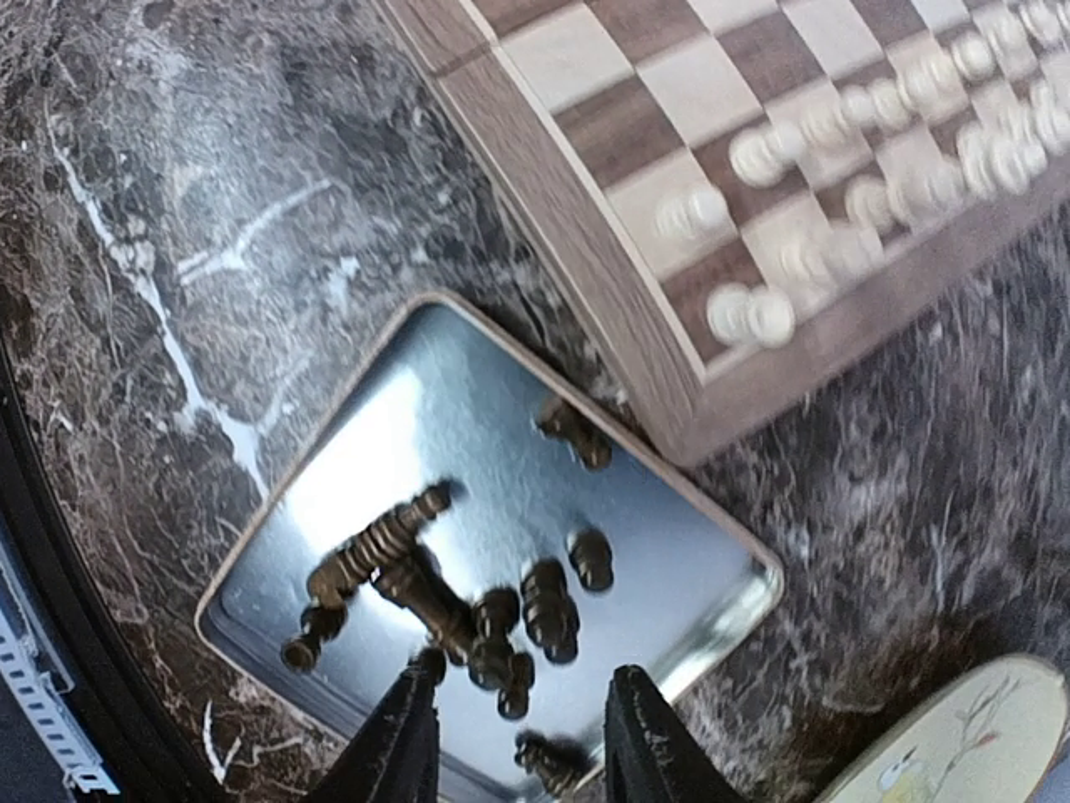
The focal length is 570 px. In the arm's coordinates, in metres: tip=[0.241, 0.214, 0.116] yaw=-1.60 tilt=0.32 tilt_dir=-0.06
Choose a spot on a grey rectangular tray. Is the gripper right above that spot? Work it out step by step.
Grey rectangular tray: at (452, 419)
Spot straight below the gripper: (519, 514)
Offset right in the picture ≈ -0.023 m
Offset up in the picture ≈ 0.034 m
Picture right, in the arm's axes = (cos(yaw), sin(yaw)) = (cos(-1.60), sin(-1.60)) = (-0.029, -1.000)
Picture up, in the arm's axes = (-sin(yaw), cos(yaw)) = (1.000, -0.029)
Move = offset right · picture right + offset up · picture up = -0.023 · (-0.029, -1.000) + 0.034 · (1.000, -0.029) = (0.035, 0.022) m
Goal = tip + move = (0.241, 0.214) + (0.035, 0.022) = (0.276, 0.236) m
Length of the move = √(0.035² + 0.022²) = 0.041 m
Lined up (within 0.02 m)? 0.041 ≥ 0.02, so no
